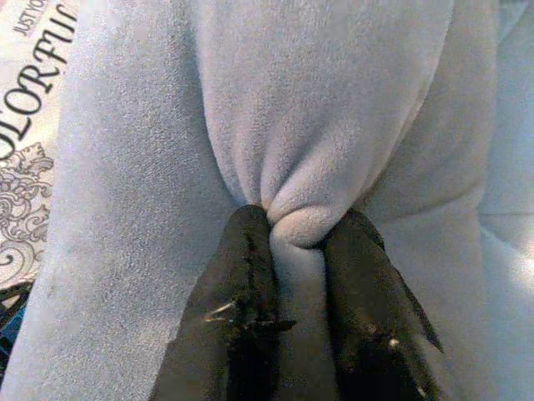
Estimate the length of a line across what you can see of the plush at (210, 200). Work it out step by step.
Real span ~ 14.0 cm
Opposite edges: (52, 200), (479, 200)
Span in the image = 479 - 52 = 427 px
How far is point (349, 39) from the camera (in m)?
0.07
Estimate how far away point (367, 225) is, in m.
0.08
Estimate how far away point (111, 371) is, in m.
0.09
